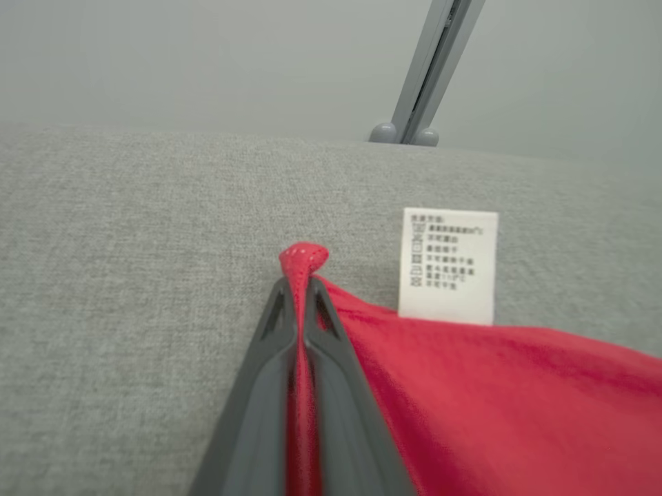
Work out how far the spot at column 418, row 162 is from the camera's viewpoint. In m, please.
It's about 0.209 m away.
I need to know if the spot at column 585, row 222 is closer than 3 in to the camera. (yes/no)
No.
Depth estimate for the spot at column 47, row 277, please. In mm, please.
Approximately 95 mm.
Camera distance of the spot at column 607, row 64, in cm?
Roughly 51.8 cm from the viewpoint.
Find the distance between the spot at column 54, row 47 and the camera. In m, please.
That's 0.387 m.
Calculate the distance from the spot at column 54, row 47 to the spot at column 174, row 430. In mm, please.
Close to 526 mm.
